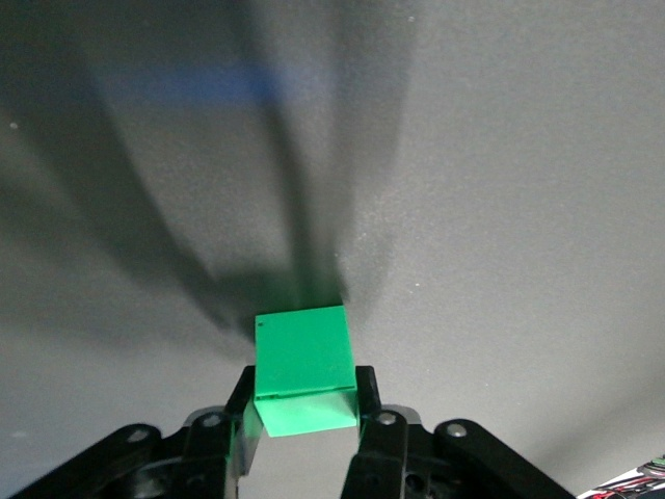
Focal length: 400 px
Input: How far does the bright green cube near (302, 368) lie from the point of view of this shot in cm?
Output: 13.7 centimeters
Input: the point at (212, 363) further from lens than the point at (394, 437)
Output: yes
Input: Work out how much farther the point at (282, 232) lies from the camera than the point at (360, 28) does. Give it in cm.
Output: 4.0 centimeters
